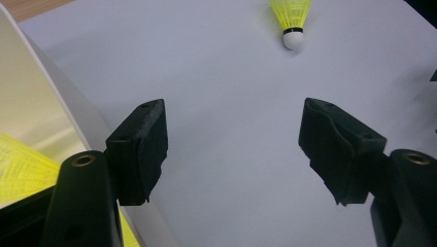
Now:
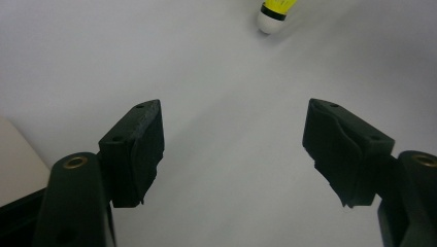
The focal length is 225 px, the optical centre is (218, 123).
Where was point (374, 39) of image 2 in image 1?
[374, 78]
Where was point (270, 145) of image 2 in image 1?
[289, 151]
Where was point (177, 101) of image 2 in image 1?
[219, 108]
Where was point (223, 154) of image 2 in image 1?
[251, 154]
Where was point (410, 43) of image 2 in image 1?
[401, 85]
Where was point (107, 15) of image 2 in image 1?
[170, 37]
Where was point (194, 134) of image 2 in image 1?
[230, 135]
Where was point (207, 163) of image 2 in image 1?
[239, 159]
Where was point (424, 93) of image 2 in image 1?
[411, 124]
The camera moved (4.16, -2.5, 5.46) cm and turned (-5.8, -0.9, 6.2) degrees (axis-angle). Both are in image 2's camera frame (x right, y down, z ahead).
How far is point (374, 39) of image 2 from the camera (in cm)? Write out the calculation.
In image 1: (374, 78)
Lens distortion: small
Without the rotation = (374, 78) rotated by (5.8, 0.9, -6.2) degrees = (377, 35)
Disparity in y = 35 - 39 = -4 px, too small to triangulate
Estimated depth: about 25.6 cm
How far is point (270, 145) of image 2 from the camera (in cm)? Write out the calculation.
In image 1: (289, 151)
Lens distortion: small
Without the rotation = (289, 151) rotated by (5.8, 0.9, -6.2) degrees = (294, 120)
Disparity in y = 120 - 145 = -25 px
Pixels from centre = 120 - 123 = -3 px
Depth = (focal length * move down - pixels from centre * move ahead) / disparity = (225 * (-2.5) - (-3) * 5.46) / (-25) = (-562.5 - (-16.38)) / (-25) = -546.12 / (-25) = 21.8 cm
